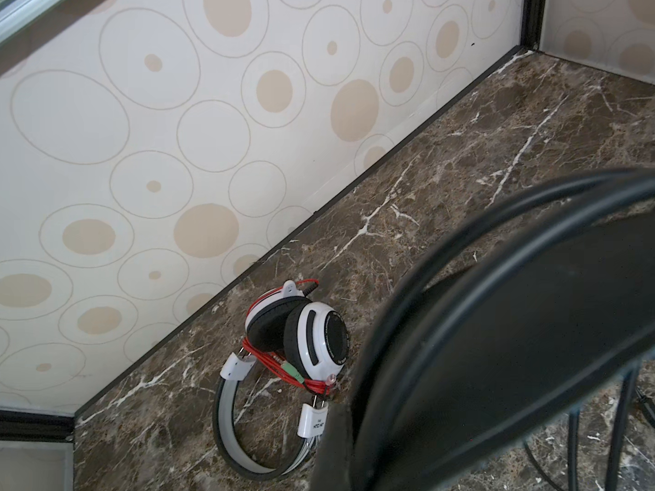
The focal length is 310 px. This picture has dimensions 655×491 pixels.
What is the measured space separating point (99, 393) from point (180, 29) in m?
0.624

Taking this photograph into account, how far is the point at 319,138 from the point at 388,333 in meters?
0.521

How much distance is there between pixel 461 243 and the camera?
0.085 metres

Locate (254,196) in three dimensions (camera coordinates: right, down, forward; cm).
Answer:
(-12.7, -8.2, 57.3)

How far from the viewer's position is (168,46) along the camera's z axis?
0.398 m

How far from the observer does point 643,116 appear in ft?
1.394

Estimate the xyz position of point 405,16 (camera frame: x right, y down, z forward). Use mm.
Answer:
(133, -359, 506)

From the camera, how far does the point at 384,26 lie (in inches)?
19.76

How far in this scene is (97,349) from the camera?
23.34 inches

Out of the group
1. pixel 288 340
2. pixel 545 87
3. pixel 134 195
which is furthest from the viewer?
pixel 545 87

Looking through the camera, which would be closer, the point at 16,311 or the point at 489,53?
the point at 16,311

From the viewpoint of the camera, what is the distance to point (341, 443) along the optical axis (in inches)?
2.82

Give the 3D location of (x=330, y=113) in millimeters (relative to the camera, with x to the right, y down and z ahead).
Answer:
(8, -217, 546)

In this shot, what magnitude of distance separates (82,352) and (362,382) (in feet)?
2.200

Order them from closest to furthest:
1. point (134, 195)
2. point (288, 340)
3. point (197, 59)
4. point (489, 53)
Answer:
point (288, 340), point (197, 59), point (134, 195), point (489, 53)

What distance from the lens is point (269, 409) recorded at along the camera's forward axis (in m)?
0.458

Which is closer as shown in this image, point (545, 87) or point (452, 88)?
point (545, 87)

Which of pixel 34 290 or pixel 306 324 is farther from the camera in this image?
pixel 34 290

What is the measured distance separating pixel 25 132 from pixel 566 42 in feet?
2.941

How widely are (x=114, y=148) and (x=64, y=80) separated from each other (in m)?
0.081

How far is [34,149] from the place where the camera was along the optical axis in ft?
1.312

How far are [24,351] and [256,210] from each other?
405 millimetres

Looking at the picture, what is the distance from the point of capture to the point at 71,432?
0.629 metres
